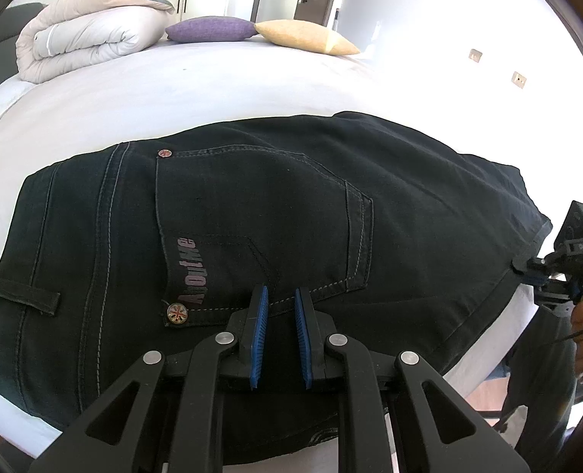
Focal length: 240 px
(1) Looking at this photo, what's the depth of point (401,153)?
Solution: 182 millimetres.
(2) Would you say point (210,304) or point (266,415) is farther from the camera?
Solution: Point (210,304).
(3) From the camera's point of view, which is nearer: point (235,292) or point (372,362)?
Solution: Point (372,362).
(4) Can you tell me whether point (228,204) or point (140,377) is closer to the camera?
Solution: Point (140,377).
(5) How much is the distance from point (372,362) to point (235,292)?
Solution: 69 millimetres.
